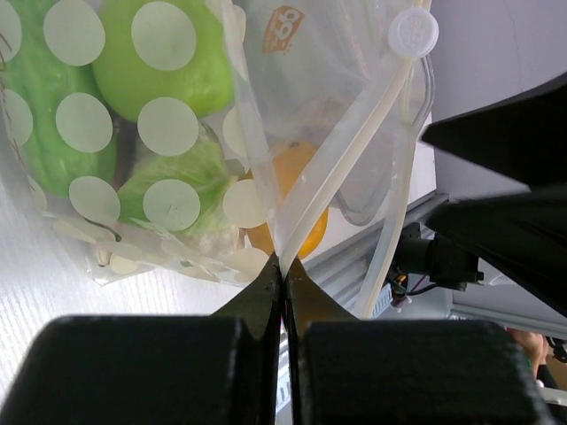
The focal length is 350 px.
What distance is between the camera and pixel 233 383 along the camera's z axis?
0.110 ft

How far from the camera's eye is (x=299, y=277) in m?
0.112

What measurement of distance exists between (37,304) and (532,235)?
288mm

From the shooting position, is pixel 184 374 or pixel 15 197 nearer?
pixel 184 374

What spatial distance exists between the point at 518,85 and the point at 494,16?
5.75 inches

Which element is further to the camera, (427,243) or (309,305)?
(427,243)

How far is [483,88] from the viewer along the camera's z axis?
72.8 centimetres

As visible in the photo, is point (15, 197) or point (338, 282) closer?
point (15, 197)

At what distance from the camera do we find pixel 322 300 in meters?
0.092

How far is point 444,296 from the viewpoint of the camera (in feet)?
2.698

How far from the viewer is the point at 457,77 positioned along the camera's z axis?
0.754 meters

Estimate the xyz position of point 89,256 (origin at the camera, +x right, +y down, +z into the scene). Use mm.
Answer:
(-143, 33, 250)

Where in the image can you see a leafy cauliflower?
(168,181)

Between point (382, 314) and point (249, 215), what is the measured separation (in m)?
0.495

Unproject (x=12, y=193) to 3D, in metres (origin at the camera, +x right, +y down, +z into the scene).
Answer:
(-0.172, -0.011, 0.216)

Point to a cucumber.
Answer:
[40, 97]

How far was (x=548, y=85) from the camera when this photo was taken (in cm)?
19.9

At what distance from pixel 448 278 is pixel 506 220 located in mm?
421

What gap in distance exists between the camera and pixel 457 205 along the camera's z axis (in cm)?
15.3

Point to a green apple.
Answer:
(168, 62)
